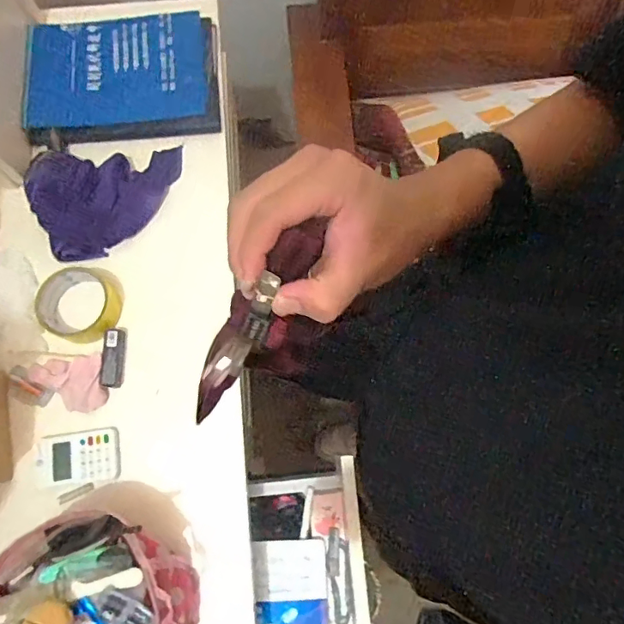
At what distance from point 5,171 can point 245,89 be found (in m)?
0.679

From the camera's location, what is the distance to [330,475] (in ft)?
2.048

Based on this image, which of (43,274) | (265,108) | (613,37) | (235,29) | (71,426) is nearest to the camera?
(613,37)

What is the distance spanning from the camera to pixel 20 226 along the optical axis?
24.65 inches

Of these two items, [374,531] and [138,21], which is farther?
[138,21]

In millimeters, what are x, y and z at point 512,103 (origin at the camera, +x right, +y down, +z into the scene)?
(298, -309, 737)

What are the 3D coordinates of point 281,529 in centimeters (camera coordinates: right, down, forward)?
(-3.9, 27.3, 61.4)

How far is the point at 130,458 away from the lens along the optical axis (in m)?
0.553

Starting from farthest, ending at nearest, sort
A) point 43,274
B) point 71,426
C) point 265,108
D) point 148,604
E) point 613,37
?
point 265,108 → point 43,274 → point 71,426 → point 148,604 → point 613,37

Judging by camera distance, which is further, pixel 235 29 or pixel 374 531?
pixel 235 29

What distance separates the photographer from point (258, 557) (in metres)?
0.603

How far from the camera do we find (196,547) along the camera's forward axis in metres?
0.530

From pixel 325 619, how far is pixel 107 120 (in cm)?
67.8

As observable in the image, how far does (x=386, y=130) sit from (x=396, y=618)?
68.8cm

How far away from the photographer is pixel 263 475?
61.5 cm

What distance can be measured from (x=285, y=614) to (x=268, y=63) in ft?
3.517

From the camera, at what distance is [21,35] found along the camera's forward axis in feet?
2.148

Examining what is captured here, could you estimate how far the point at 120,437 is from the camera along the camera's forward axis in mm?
558

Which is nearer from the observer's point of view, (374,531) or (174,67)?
(374,531)

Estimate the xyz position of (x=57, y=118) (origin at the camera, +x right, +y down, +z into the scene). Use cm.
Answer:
(-32.4, -24.7, 63.2)

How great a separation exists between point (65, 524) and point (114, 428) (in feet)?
0.363

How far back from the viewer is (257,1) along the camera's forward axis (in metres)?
1.006

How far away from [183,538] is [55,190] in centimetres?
42.8
